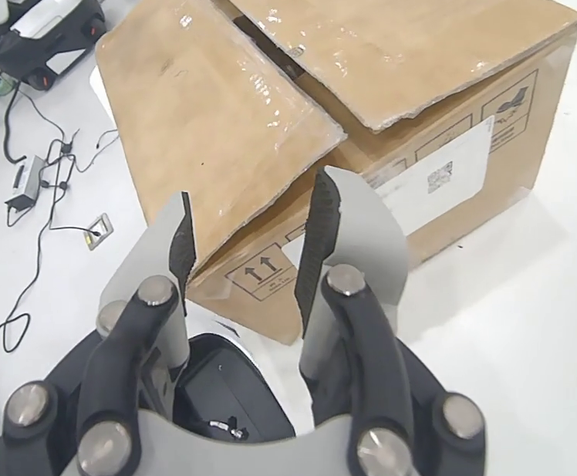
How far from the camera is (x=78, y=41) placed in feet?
5.995

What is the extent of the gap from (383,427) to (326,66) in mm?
173

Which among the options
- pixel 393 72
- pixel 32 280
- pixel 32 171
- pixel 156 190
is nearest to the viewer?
pixel 393 72

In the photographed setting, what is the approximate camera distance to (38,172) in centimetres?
155.7

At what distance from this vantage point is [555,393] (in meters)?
0.247

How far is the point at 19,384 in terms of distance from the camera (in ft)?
3.807

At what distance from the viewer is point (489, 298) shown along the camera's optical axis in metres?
0.282

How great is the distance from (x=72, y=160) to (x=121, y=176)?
0.368 metres

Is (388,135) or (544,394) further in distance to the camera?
(544,394)

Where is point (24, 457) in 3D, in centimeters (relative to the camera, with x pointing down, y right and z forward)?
(3.8, -4.5, 6.0)

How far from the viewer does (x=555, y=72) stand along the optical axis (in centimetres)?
18.8

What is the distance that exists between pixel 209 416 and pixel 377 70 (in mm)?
693

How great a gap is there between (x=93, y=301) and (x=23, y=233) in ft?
1.969

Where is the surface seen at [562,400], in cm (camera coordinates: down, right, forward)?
(10.2, 17.2, 24.5)

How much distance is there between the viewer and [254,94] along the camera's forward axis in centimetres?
20.7

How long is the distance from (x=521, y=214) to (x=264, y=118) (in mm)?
224

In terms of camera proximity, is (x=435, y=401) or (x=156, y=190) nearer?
(x=435, y=401)

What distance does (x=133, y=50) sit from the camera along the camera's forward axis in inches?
11.67

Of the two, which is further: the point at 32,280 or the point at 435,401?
the point at 32,280

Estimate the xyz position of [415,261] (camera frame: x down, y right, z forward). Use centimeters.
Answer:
(1.8, 9.7, 29.8)

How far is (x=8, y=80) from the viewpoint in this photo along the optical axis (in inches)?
80.91

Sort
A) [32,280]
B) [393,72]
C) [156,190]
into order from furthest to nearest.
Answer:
[32,280], [156,190], [393,72]

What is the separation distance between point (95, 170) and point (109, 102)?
1357 mm
